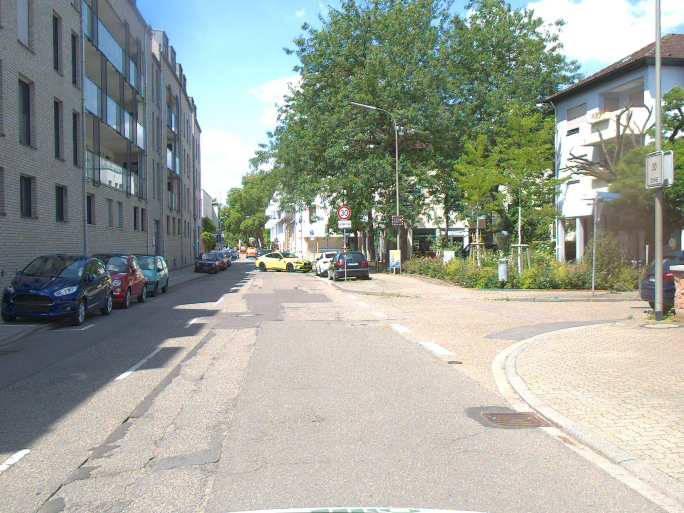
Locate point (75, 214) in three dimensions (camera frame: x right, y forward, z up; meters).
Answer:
(-10.12, 26.03, 1.51)

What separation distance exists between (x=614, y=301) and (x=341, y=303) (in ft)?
25.8

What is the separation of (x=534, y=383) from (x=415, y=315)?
8.61 meters

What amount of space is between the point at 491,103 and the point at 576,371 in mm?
33549

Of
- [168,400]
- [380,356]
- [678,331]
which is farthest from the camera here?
[678,331]

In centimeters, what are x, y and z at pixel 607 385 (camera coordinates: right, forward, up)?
(291, 765, -135)

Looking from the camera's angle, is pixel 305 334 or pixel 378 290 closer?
pixel 305 334

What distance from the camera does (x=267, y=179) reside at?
52184 mm

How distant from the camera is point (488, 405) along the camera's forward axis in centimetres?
706

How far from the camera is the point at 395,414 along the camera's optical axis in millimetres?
6497

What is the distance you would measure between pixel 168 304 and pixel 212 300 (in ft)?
5.41

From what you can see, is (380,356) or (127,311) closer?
(380,356)

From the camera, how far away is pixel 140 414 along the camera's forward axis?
21.8 ft

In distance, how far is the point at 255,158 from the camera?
50.4m

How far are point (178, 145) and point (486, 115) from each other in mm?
25654

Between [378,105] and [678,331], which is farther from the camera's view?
[378,105]

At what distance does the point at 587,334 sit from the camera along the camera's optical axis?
483 inches

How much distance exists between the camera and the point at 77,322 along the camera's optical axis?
15116mm

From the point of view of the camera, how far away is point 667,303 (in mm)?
15688

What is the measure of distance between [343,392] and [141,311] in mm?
12492

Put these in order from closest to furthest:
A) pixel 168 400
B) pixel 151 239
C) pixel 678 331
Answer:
pixel 168 400 < pixel 678 331 < pixel 151 239

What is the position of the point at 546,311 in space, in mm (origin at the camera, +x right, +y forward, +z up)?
(5050, 17137, -1286)

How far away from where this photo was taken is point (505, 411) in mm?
6787
